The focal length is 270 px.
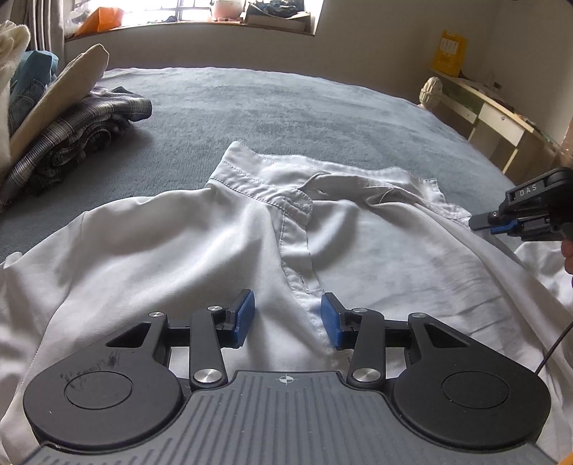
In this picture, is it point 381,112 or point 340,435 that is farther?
point 381,112

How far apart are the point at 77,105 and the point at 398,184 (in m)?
0.406

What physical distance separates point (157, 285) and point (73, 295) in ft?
0.188

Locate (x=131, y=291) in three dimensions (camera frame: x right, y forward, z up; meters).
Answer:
(-0.089, 0.134, -0.031)

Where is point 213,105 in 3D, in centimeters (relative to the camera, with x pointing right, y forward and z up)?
(-12.3, 40.2, 22.0)

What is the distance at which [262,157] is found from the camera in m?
0.292

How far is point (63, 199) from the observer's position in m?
0.192

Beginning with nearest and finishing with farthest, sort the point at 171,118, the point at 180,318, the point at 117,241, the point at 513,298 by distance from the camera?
the point at 180,318
the point at 117,241
the point at 513,298
the point at 171,118

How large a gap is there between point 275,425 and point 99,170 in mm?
292

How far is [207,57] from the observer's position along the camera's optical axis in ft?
3.596

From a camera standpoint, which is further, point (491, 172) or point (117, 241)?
point (491, 172)

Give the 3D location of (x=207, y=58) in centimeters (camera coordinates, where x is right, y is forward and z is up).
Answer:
(-40.4, 109.8, 89.5)

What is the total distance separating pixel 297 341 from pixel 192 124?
316mm

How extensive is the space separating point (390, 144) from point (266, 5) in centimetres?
133.7

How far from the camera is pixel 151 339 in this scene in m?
0.075

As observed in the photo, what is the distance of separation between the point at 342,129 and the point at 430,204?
7.96 inches

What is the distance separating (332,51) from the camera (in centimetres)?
117.7

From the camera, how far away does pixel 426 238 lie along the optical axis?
0.221m

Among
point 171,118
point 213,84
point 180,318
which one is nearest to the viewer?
point 180,318

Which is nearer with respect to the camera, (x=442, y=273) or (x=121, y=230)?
(x=121, y=230)

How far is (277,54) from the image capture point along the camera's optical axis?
1.154 metres

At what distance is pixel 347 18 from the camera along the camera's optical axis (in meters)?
1.050

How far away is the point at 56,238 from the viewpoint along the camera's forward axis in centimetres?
14.1
